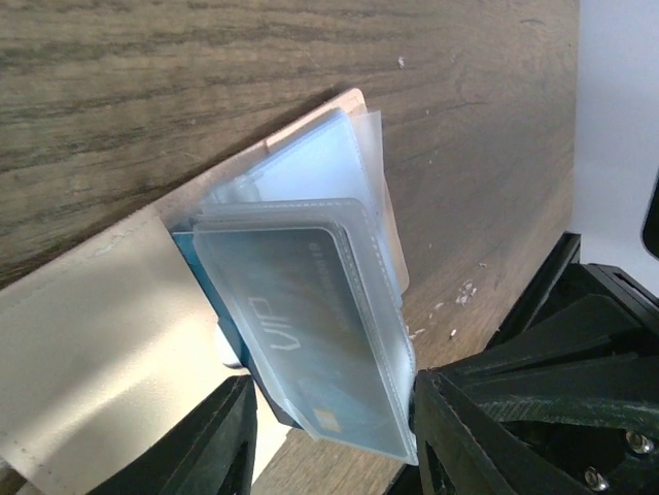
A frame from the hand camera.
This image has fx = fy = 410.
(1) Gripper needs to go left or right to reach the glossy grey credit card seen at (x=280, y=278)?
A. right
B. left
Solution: B. left
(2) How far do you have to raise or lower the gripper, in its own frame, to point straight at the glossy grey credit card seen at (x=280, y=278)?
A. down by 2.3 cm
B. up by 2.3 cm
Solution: B. up by 2.3 cm
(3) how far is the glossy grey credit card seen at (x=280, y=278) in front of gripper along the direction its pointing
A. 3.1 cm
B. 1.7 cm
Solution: B. 1.7 cm
